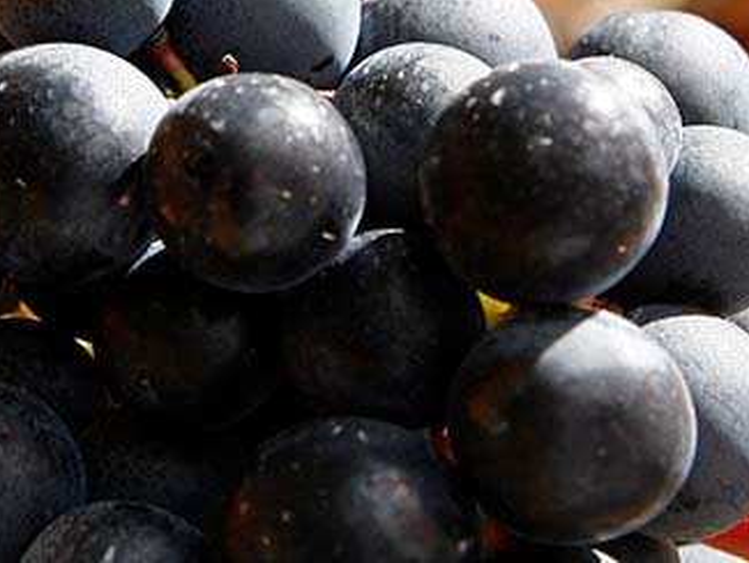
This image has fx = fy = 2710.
For this image, determine the depth of the single round grape at (542, 183). I need it in cm. Number only. Answer: 16.0
does the camera sit more than 9 cm from pixel (173, 199)
True or false? Answer: true
Could you tell me how far apart the single round grape at (542, 183) and pixel (173, 199) really are in cm? Number only. Answer: 2.3
Are the camera and pixel (448, 24) separated by more than 31 cm? True or false? Answer: false
Range to pixel (685, 308) in cm? Number only. Answer: 17.7
Checking: how far is pixel (685, 308) from pixel (676, 257) in cm? Number only. Answer: 0.3
From this vantage point, how far off is pixel (676, 257) in cm? Number only. Answer: 17.7
